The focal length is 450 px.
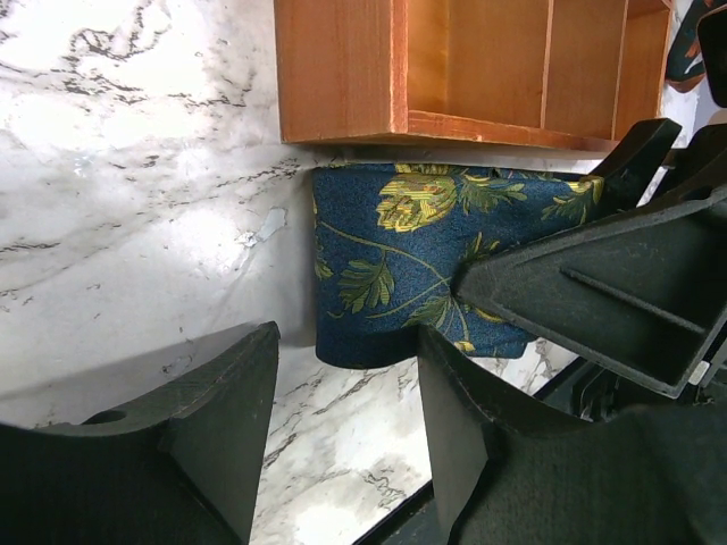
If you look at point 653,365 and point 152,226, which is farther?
point 653,365

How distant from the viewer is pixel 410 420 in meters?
0.225

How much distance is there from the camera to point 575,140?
194 millimetres

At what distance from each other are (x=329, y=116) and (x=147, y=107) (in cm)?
4.9

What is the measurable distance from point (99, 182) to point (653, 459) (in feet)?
0.409

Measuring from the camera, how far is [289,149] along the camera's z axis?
149 mm

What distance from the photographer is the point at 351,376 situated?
189 mm

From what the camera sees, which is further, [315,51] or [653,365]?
[653,365]

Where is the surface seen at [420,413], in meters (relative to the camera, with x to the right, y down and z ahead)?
(0.028, 0.070, 0.230)

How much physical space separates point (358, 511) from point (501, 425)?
0.546 feet

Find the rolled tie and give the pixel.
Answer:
(386, 261)

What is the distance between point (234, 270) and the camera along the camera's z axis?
14.2cm

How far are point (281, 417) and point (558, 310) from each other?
0.350ft

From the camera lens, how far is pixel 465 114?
0.640 feet

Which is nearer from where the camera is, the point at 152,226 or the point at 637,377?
the point at 152,226

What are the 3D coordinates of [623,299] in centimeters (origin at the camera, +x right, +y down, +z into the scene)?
(8.8, 0.7, 15.2)

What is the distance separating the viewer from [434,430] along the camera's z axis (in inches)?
4.42

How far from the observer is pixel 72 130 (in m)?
0.105
